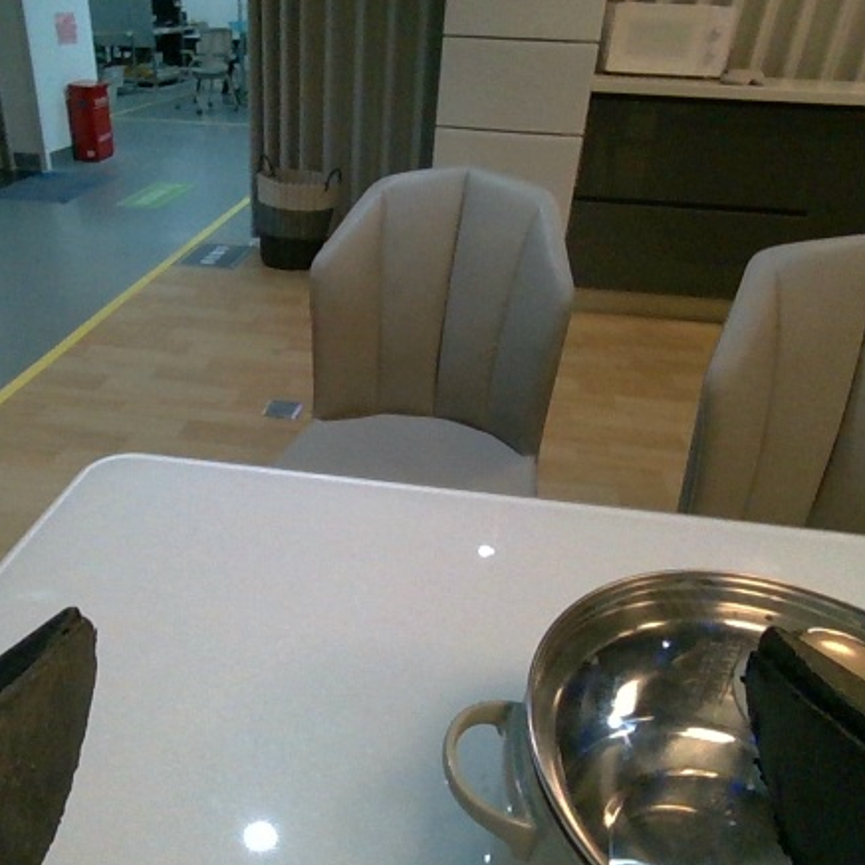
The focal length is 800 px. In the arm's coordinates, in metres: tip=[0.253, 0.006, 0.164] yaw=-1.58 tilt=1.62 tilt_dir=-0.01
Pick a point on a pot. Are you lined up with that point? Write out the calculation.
Pot: pixel (506, 776)
Where the gripper would land if lowered straight down: below the picture
Error right in the picture ≈ 0.072 m
Error up in the picture ≈ 0.183 m
Picture right, in the arm's axes = (cos(yaw), sin(yaw)) = (cos(-1.58), sin(-1.58)) = (-0.009, -1.000)
Picture up, in the arm's axes = (-sin(yaw), cos(yaw)) = (1.000, -0.009)
Move = error right · picture right + error up · picture up = 0.072 · (-0.009, -1.000) + 0.183 · (1.000, -0.009) = (0.182, -0.074) m
New position = tip + move = (0.253, 0.006) + (0.182, -0.074) = (0.435, -0.068) m
Distance to move = √(0.182² + (-0.074)²) = 0.196 m
Lined up (within 0.02 m)? 0.196 ≥ 0.02, so no
